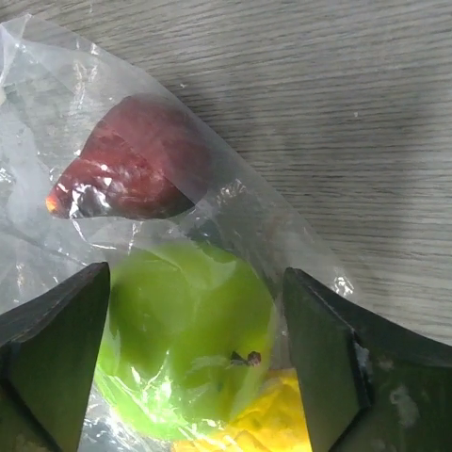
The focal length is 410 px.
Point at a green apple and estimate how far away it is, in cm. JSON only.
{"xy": [186, 344], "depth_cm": 12.1}
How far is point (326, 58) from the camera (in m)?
0.141
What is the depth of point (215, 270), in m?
0.131
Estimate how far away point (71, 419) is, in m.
0.107
